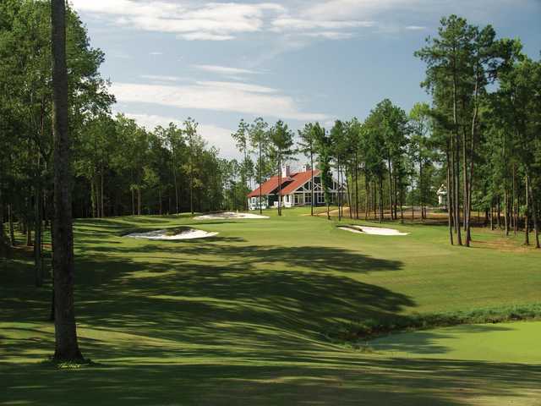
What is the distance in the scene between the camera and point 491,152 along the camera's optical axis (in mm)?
62500

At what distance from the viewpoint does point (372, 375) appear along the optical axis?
9.12m

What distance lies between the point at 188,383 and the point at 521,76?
42593 mm

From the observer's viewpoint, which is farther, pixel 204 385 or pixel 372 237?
pixel 372 237

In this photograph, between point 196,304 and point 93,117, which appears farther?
point 93,117

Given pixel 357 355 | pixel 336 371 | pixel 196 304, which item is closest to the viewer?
pixel 336 371

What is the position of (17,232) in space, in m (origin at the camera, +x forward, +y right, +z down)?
(50.16, -24.59, 2.83)

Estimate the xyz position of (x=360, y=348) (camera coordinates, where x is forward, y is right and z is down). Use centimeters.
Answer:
(1714, 299, 481)

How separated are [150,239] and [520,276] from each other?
93.1ft

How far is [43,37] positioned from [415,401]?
80.7 feet

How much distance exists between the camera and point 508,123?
43406 mm

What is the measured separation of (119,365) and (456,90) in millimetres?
37233

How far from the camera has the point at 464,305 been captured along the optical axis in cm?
2411

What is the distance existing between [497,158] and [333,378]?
5169cm

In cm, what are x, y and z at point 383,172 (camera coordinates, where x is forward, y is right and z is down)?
(7500, 1639, -436)

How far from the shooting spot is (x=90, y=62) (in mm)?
28750

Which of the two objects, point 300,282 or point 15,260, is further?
point 15,260

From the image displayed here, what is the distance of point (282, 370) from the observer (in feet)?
31.2

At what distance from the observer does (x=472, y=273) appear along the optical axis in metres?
29.2

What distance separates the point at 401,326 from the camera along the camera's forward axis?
21.2 metres

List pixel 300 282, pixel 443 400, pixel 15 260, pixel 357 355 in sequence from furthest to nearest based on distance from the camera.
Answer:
1. pixel 15 260
2. pixel 300 282
3. pixel 357 355
4. pixel 443 400

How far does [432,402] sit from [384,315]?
51.1ft

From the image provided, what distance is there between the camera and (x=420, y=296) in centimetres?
2522
